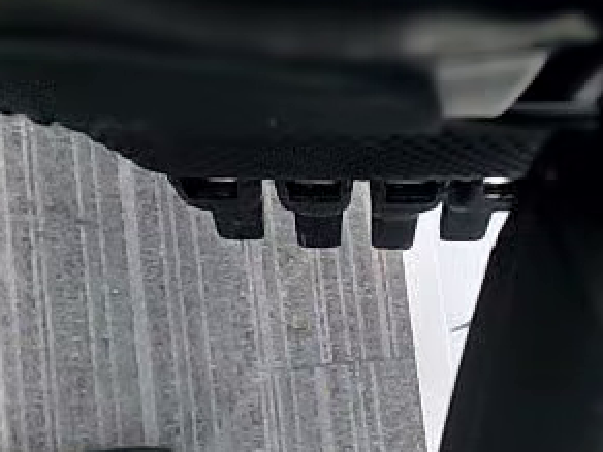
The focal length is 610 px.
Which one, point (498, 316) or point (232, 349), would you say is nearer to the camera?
point (498, 316)

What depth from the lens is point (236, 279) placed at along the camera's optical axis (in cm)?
63.6

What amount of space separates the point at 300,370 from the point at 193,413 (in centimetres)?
11.5

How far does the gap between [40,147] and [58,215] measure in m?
0.068

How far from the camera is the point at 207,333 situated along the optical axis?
618 mm

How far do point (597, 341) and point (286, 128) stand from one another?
0.036 m

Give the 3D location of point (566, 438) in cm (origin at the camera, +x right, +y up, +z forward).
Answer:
(2.1, -1.7, 4.6)

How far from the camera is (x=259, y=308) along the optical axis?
2.073ft

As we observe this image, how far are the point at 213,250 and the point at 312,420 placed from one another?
0.200m

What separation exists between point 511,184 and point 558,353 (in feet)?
0.168

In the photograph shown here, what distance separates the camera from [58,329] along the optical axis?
1.961 feet

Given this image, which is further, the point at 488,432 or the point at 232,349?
the point at 232,349

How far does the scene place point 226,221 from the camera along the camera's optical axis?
13.4 cm

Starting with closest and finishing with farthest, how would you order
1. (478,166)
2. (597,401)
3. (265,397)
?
1. (597,401)
2. (478,166)
3. (265,397)

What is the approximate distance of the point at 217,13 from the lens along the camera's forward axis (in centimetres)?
5.0

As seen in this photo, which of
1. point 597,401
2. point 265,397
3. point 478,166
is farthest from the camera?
point 265,397

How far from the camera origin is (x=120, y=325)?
607 mm

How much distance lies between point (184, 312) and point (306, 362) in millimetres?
132

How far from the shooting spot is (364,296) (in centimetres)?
65.2

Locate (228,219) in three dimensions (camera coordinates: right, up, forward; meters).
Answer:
(-0.015, 0.001, 0.132)

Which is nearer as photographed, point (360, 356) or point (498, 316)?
point (498, 316)

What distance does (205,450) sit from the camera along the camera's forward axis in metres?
0.586

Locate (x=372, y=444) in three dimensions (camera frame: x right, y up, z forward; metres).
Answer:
(0.074, -0.226, 0.611)
